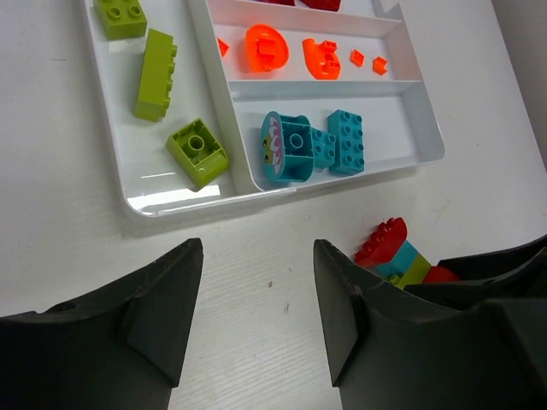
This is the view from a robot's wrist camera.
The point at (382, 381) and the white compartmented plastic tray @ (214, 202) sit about 7.6 inches from each other.
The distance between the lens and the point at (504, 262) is 11.6 inches.
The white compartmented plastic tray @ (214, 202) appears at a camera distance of 9.6 inches.
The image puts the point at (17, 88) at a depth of 9.5 inches.
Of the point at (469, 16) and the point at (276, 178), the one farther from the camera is the point at (469, 16).
